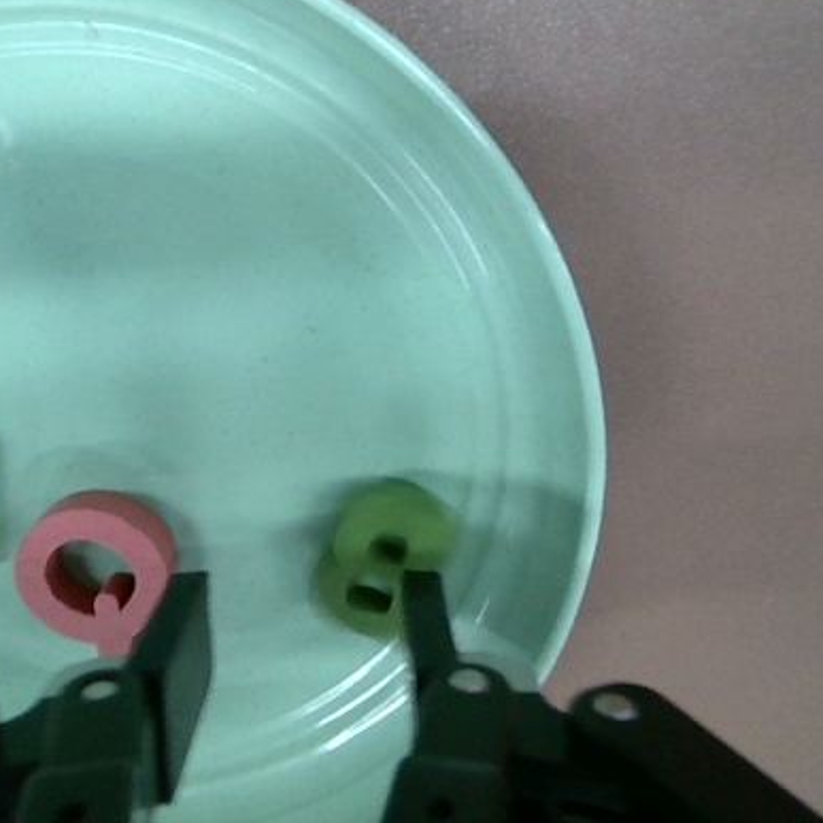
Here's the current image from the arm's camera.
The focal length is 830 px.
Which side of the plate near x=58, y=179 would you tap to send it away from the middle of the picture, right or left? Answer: right
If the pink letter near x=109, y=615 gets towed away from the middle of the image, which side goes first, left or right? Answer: left
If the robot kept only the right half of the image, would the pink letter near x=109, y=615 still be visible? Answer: no
